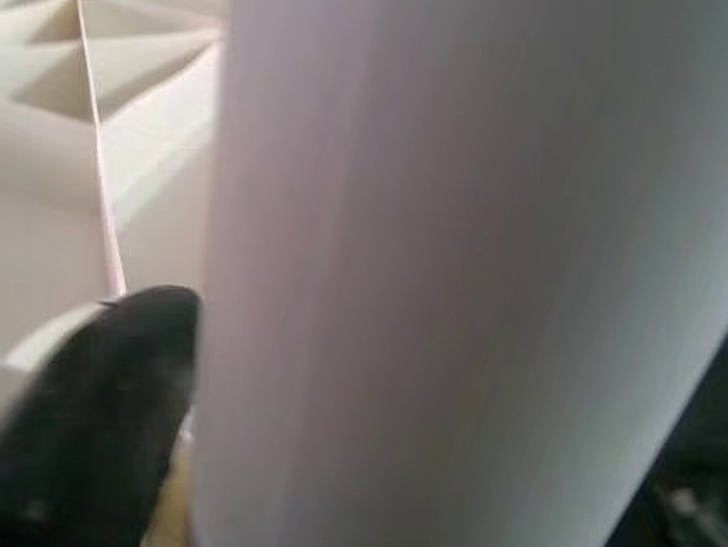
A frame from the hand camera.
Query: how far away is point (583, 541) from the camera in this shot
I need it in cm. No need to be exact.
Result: Approximately 6 centimeters.
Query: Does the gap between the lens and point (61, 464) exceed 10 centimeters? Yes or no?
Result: No.
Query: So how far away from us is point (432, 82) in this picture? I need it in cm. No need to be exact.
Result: Approximately 4 centimeters.
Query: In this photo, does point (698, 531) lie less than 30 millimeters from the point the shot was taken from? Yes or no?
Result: No.
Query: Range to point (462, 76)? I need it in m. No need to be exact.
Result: Approximately 0.04 meters.
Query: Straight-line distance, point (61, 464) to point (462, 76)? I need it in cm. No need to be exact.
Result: Approximately 5 centimeters.
